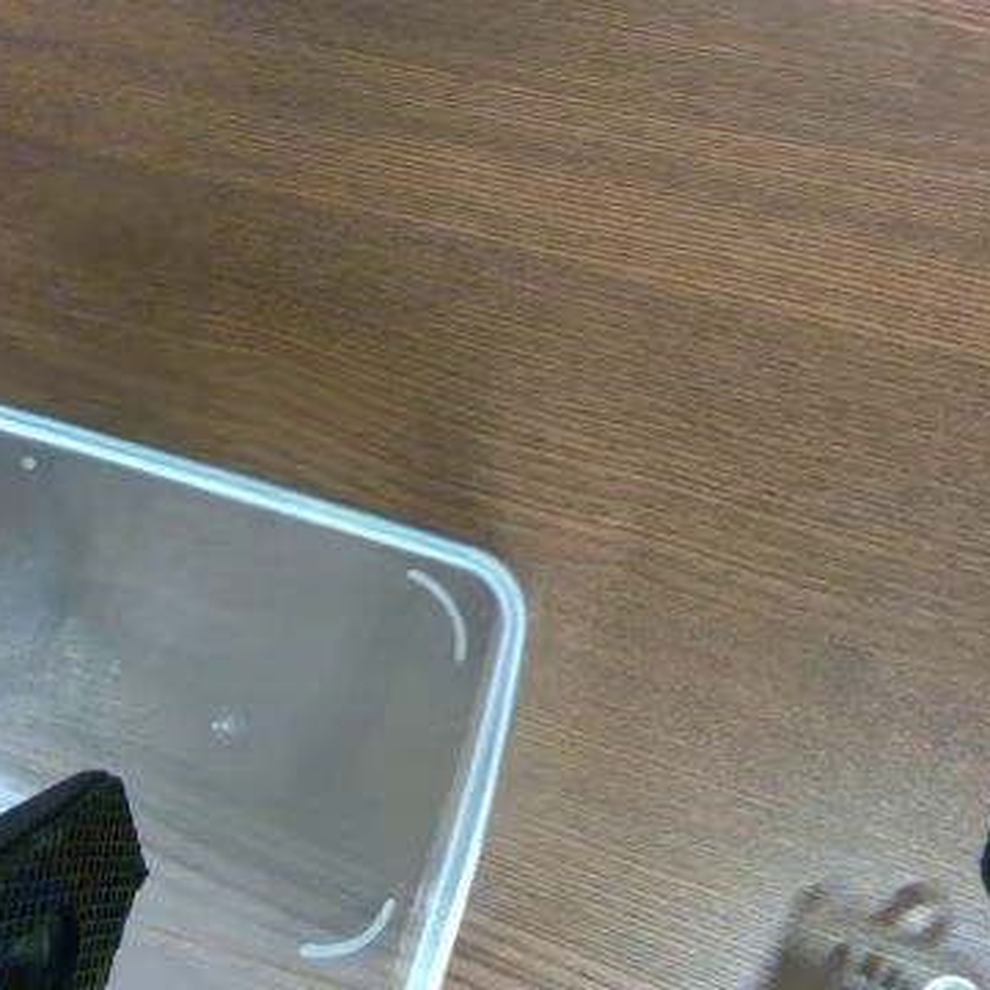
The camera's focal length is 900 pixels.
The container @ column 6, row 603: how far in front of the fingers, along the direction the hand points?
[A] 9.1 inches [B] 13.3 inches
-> [A]
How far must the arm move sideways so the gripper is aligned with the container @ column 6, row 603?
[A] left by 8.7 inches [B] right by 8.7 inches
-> [A]
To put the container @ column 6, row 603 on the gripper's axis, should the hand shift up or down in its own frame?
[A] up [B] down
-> [B]
